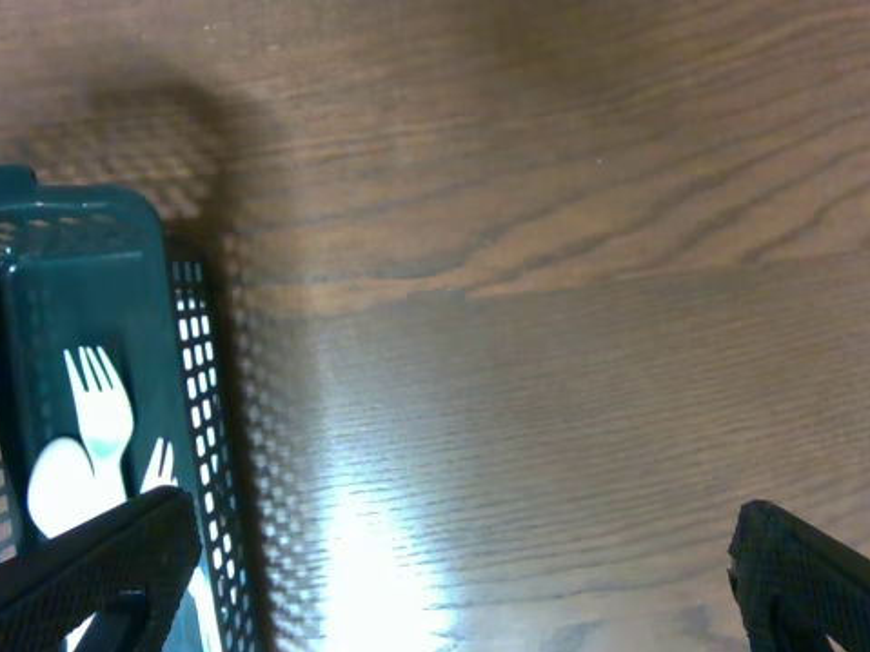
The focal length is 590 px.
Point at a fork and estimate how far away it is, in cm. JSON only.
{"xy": [98, 393], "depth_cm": 28.4}
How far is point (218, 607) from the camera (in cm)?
23.8
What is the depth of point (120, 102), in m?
0.286
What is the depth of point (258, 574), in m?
0.305
